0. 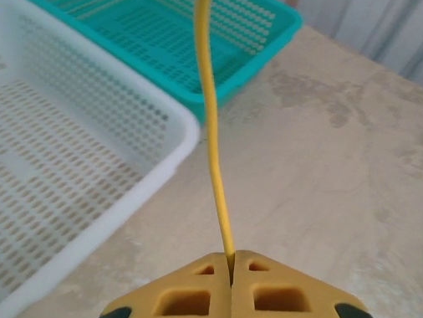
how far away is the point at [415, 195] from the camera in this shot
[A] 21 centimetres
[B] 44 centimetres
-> B
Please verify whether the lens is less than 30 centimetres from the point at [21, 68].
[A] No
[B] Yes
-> A
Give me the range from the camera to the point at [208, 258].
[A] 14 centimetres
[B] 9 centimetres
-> B
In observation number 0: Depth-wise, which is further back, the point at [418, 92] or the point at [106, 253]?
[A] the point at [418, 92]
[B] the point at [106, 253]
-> A
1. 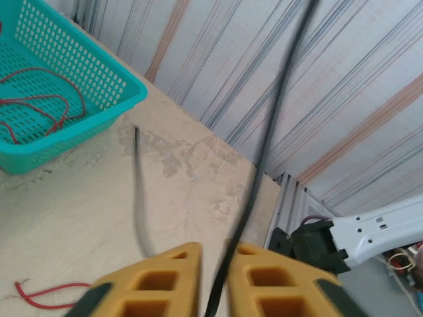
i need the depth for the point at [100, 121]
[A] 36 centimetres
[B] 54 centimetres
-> A
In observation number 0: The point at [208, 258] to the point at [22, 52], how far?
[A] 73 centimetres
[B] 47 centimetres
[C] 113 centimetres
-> B
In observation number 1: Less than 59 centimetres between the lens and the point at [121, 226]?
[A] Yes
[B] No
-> A
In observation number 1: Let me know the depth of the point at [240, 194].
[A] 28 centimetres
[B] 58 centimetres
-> B
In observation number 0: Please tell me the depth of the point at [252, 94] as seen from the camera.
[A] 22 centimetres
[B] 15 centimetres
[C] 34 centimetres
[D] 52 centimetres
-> D
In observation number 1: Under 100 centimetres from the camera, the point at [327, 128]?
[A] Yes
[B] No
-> A
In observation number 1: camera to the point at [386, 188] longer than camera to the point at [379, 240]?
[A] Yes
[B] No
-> A
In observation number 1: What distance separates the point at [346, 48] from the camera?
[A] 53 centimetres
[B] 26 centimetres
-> A
